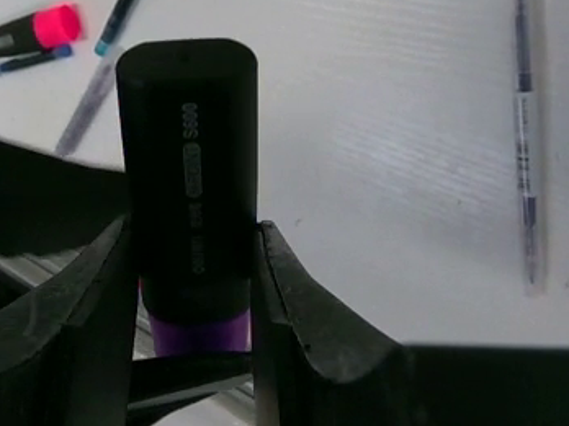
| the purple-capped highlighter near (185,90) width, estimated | 2.5 cm |
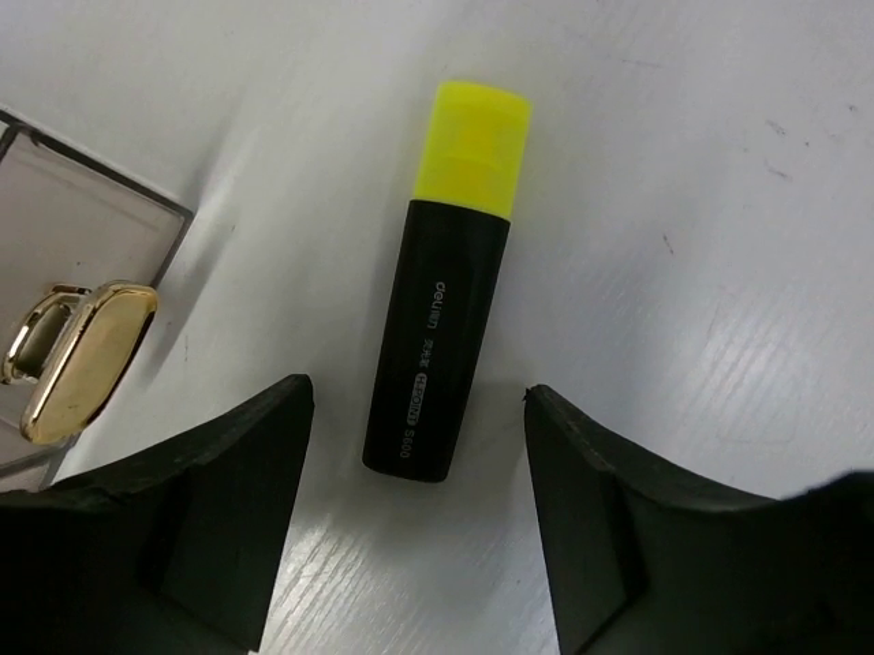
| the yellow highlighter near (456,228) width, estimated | 2.6 cm |
